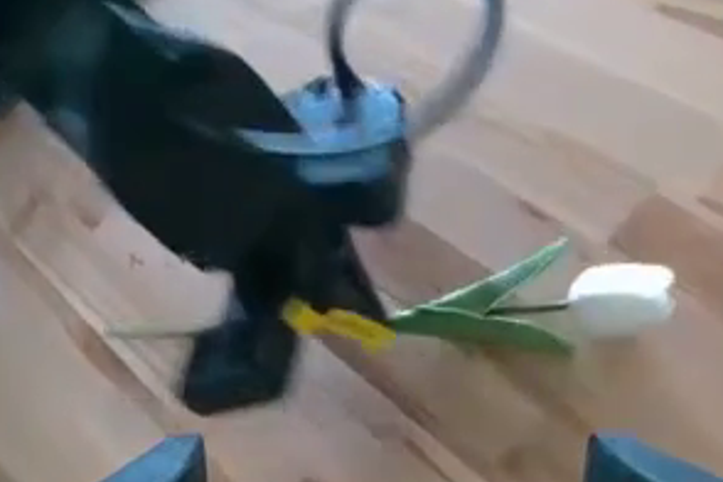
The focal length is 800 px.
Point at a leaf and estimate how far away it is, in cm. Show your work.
Location: (451, 325)
Edges: (395, 316), (570, 342)
Size in the image = √((570 - 395)² + (342 - 316)²) = 177 px
True size ≈ 9.0 cm
Depth = focal length × true size / size in the image = 800 × 9.0 / 177 = 40.7 cm
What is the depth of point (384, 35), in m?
0.52
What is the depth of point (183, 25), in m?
0.60
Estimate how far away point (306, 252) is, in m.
0.34
